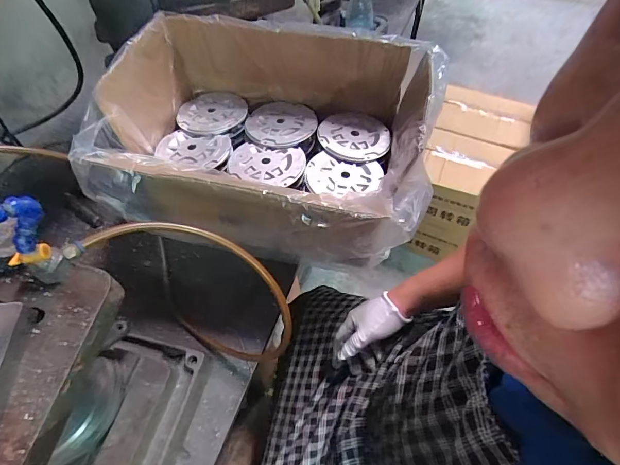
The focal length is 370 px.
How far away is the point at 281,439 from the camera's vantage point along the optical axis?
635 mm

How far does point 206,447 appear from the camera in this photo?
595 millimetres

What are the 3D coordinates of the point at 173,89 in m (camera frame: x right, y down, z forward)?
(-0.263, -0.276, 0.722)

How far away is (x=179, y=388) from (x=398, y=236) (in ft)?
1.396

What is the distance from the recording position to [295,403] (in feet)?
2.138

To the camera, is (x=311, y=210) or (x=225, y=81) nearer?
(x=311, y=210)

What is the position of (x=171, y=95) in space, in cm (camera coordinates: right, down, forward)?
(-26.8, -26.4, 72.3)

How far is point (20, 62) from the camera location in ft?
3.390

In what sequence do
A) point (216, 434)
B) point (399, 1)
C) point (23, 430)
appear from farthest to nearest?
point (399, 1) > point (216, 434) > point (23, 430)

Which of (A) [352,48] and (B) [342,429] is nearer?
(B) [342,429]

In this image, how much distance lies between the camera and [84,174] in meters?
0.521

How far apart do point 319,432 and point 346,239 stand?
305mm

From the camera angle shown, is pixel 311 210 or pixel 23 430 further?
pixel 311 210

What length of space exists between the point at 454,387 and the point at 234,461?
0.791m

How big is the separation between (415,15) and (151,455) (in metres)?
1.841

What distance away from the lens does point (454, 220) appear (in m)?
1.254

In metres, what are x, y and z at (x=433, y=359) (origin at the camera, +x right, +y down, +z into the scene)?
(0.116, 0.120, 0.353)

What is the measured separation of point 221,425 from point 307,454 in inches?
5.95

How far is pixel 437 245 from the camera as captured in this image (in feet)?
4.511

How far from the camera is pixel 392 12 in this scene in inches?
59.58

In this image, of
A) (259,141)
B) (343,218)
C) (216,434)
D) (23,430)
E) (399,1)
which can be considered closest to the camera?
(23,430)

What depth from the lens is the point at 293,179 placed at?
0.646 m

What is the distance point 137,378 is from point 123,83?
0.467 metres
